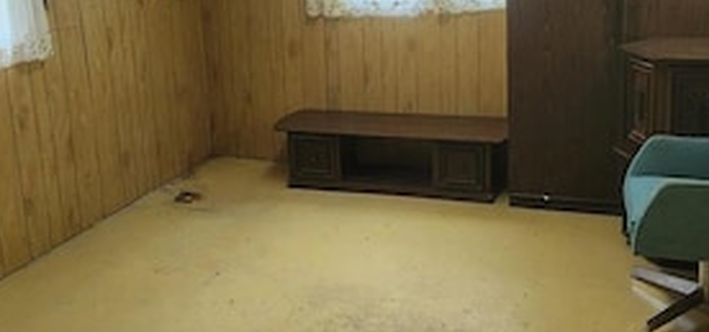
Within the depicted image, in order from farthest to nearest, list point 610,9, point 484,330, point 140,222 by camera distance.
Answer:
point 140,222, point 610,9, point 484,330

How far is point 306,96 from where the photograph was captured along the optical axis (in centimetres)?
459

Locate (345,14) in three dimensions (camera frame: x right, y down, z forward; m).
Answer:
(-0.05, -0.97, 4.26)

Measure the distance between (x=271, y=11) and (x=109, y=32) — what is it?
43.2 inches

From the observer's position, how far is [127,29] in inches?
155

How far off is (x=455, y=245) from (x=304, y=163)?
4.09 feet

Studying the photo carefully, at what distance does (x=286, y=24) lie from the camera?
14.7ft

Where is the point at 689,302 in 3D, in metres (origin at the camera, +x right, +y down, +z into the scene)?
(1.27, 0.50, 2.59)

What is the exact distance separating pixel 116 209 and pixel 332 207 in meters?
1.24

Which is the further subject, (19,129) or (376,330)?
(19,129)

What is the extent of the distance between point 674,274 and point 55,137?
302cm

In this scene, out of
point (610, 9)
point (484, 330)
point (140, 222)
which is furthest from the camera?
point (140, 222)

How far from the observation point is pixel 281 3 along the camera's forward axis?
4.43 meters

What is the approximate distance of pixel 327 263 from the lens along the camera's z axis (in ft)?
10.8

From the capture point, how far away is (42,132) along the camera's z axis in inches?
135

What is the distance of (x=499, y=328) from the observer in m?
2.67

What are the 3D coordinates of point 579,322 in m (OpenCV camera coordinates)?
(0.87, 0.59, 2.67)

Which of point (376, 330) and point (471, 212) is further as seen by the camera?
point (471, 212)

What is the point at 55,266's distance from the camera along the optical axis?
134 inches

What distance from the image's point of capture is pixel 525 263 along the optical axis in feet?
10.3

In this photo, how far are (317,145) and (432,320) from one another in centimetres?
169

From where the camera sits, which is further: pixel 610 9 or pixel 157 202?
pixel 157 202

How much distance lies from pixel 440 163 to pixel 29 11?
2271mm
